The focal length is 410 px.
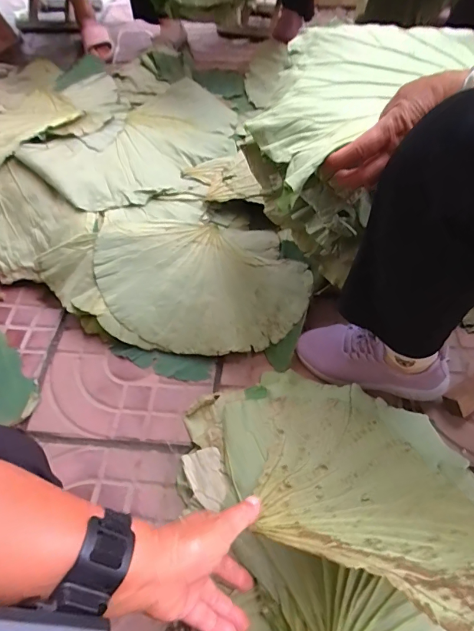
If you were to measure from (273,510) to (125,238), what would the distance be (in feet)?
1.789

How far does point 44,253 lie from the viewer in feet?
2.591

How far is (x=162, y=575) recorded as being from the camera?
28.9 cm

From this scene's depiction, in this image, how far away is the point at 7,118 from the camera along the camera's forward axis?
981 millimetres

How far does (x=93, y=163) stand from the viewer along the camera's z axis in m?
0.860

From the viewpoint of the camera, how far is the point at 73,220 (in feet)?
2.610

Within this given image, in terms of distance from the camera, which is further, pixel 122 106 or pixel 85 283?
pixel 122 106

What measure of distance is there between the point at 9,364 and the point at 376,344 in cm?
63.4

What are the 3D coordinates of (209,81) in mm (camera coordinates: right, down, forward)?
(-79, -677, 1198)

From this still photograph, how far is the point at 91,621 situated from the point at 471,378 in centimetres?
60.4

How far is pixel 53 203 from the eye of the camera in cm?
83.4

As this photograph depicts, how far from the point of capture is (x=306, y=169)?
40.5 centimetres

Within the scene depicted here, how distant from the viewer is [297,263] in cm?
73.3

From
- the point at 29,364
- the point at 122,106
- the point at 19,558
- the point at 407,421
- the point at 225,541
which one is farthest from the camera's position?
the point at 122,106

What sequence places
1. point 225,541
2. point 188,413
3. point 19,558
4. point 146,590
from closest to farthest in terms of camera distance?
1. point 19,558
2. point 146,590
3. point 225,541
4. point 188,413

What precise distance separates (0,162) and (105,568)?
88.3cm

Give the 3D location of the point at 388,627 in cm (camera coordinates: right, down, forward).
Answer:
(14.5, 29.8, 39.6)

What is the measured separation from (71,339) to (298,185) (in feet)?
1.780

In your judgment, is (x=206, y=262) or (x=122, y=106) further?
(x=122, y=106)

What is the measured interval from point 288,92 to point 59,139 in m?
0.547

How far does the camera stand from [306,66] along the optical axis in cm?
61.8

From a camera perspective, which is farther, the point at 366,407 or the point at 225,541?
the point at 366,407

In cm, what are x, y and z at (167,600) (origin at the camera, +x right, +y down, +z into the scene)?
(-5.0, 20.4, 29.7)
